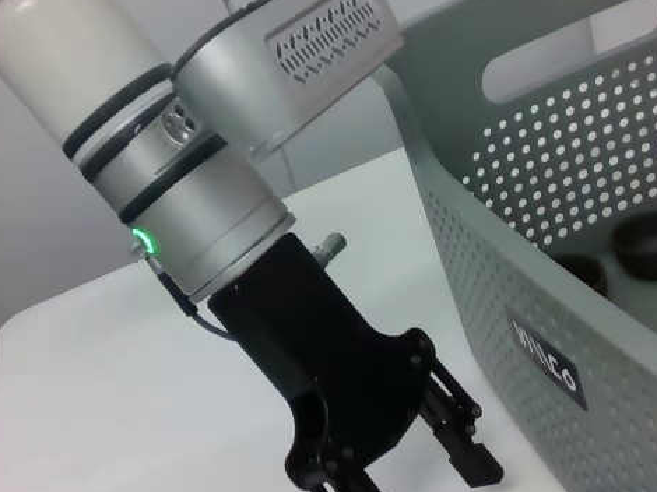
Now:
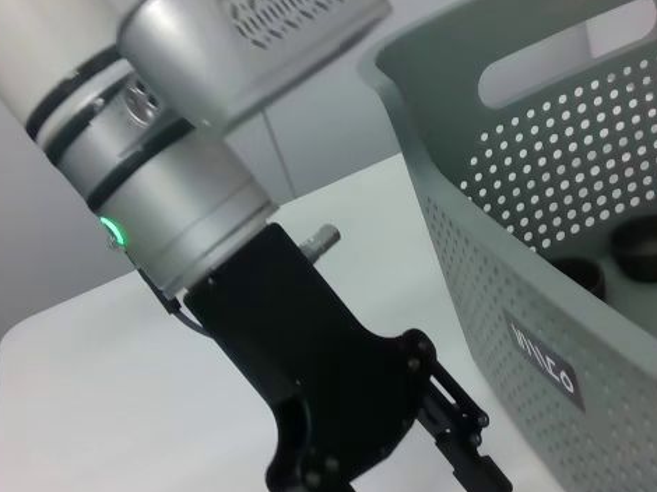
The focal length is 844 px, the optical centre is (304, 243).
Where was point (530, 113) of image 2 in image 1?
[534, 109]
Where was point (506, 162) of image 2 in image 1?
[509, 158]
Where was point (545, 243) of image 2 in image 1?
[547, 240]
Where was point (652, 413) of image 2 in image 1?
[655, 412]
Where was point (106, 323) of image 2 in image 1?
[105, 315]
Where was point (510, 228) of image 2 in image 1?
[513, 224]
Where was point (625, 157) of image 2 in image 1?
[628, 154]
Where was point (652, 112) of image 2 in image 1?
[656, 109]
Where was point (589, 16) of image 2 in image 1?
[594, 11]
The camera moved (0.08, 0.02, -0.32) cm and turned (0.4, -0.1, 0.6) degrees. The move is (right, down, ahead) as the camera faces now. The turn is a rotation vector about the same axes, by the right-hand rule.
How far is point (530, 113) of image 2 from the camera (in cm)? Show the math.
Same point in image 1: (534, 109)
Lens distortion: small
Without the rotation = (534, 109) rotated by (-0.4, 0.1, -0.6) degrees = (534, 113)
Disparity in x = 534 - 530 = 4 px, too small to triangulate
Depth ~ 46.5 cm
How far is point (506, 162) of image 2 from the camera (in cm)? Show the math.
Same point in image 1: (509, 158)
Lens distortion: small
Without the rotation = (509, 158) rotated by (-0.4, 0.1, -0.6) degrees = (510, 162)
Disparity in x = 510 - 506 = 4 px, too small to triangulate
Depth ~ 47.1 cm
